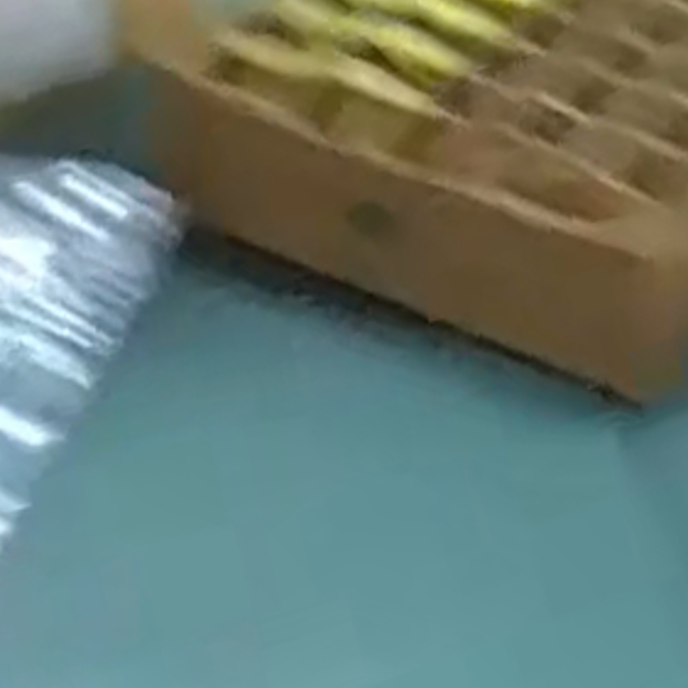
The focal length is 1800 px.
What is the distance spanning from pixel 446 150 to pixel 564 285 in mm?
82

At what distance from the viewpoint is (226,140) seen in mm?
758

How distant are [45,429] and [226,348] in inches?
3.08

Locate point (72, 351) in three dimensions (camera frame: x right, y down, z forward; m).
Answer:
(-0.104, 0.002, 0.702)

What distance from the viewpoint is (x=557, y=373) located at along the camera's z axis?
713 mm

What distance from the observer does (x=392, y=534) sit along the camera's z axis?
66.3 cm

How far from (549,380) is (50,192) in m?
0.217

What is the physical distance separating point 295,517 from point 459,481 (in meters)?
0.064

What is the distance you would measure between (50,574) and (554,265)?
0.224 meters

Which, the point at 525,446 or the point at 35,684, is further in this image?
the point at 525,446

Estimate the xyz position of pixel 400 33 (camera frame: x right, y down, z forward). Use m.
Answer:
(0.025, -0.141, 0.810)

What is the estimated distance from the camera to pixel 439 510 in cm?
66.8

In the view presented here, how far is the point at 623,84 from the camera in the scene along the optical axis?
0.777m

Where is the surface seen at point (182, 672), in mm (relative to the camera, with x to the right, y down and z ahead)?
(-55, 112, 631)

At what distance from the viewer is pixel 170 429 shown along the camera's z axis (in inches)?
26.93

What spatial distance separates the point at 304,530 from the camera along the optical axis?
0.658m

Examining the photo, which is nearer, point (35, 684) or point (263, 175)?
point (35, 684)

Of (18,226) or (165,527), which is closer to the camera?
(165,527)

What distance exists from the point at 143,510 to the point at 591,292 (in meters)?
0.190

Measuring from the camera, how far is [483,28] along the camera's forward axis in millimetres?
807

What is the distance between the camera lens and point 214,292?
73.8cm
